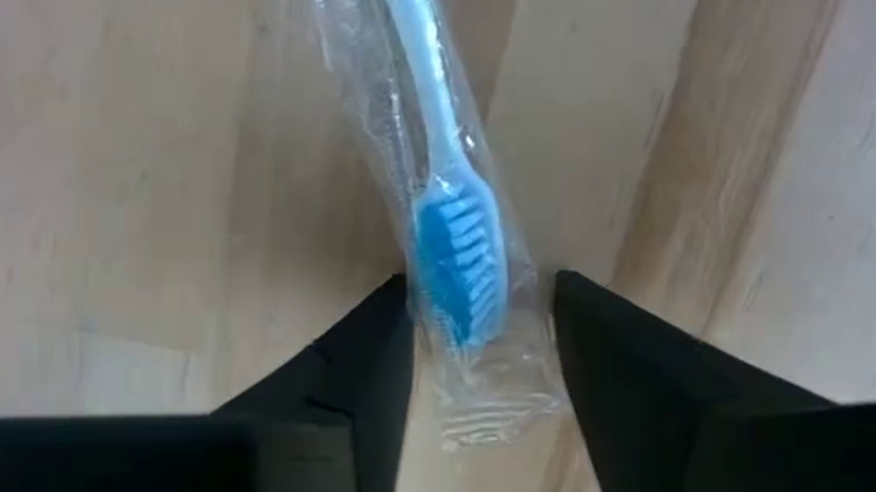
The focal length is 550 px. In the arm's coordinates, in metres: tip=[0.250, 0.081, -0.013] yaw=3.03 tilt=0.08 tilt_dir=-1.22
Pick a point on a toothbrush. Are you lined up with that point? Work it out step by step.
Toothbrush: pixel (463, 264)
Going straight down, the gripper lands at: (494, 301)
Error right in the image ~ -0.007 m
Error up in the image ~ 0.015 m
Image right, in the arm's axes = (cos(yaw), sin(yaw)) = (cos(3.03), sin(3.03)) = (-0.994, 0.111)
Image up, in the arm's axes = (-sin(yaw), cos(yaw)) = (-0.111, -0.994)
Move = error right * image right + error up * image up = -0.007 * (-0.994, 0.111) + 0.015 * (-0.111, -0.994) = (0.005, -0.016) m
Target = tip + move = (0.250, 0.081) + (0.005, -0.016) = (0.255, 0.065) m
Length of the move = sqrt(0.005**2 + (-0.016)**2) = 0.017 m
Lined up (within 0.02 m)? 0.017 < 0.02, so yes
